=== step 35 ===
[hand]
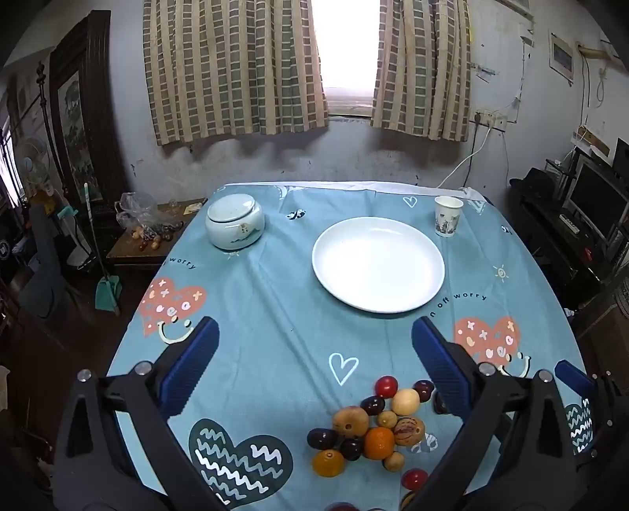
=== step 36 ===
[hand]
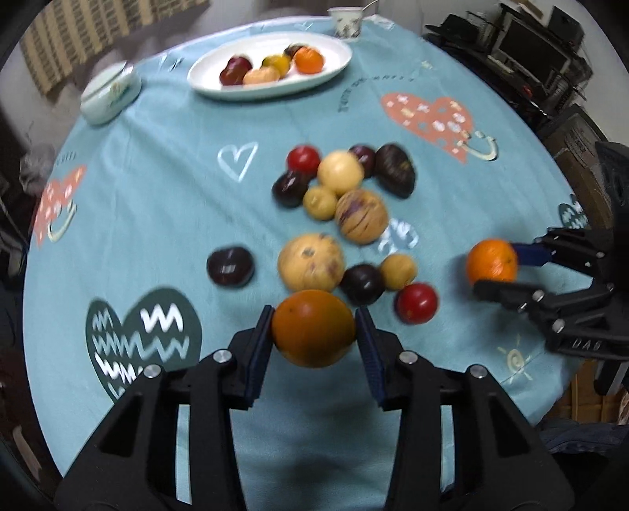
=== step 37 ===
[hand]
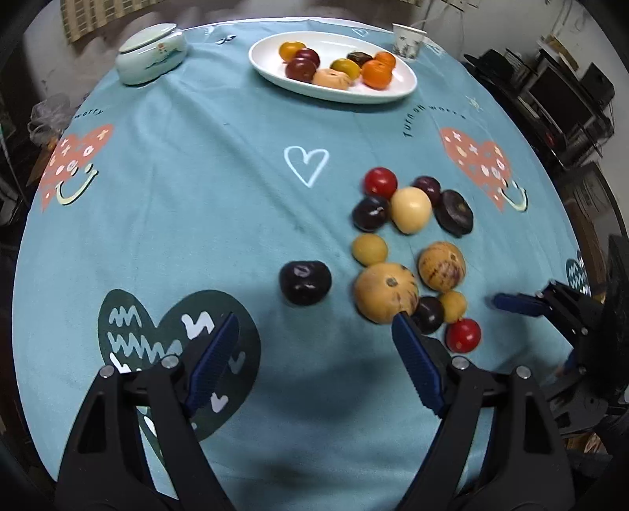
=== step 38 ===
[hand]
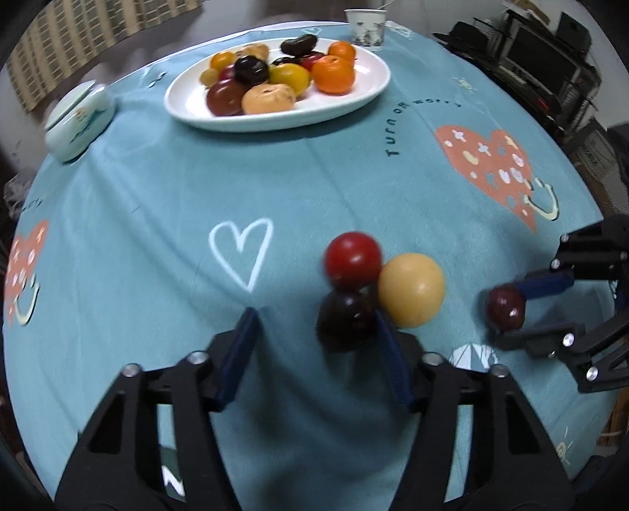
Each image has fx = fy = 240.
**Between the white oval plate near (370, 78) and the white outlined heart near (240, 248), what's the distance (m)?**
0.236 m

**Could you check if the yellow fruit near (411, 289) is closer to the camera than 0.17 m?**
Yes

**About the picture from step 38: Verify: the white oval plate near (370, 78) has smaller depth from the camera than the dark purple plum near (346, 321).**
No

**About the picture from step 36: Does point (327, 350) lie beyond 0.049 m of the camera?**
Yes

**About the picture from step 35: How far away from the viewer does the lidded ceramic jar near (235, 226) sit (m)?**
0.469 m

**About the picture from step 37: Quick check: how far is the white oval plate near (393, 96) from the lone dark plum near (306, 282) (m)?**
0.246 m

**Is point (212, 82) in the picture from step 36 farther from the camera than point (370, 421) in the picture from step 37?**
Yes

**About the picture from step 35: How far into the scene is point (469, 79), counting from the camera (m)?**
0.669 m

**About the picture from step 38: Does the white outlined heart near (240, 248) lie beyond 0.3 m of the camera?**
No

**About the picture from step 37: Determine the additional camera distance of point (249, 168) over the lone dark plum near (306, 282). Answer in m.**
0.053 m

